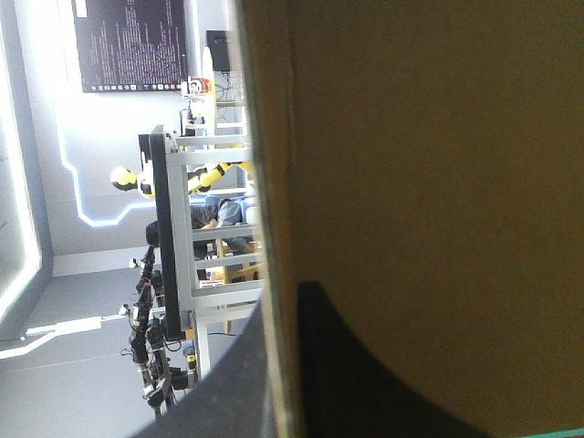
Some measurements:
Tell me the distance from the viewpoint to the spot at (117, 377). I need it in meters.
4.233

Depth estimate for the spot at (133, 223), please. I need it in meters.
6.069

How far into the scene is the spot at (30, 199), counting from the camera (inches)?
214.1

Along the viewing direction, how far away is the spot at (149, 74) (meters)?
5.841

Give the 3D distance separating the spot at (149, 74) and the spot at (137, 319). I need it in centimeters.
450.1

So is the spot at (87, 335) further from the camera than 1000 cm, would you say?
Nope.

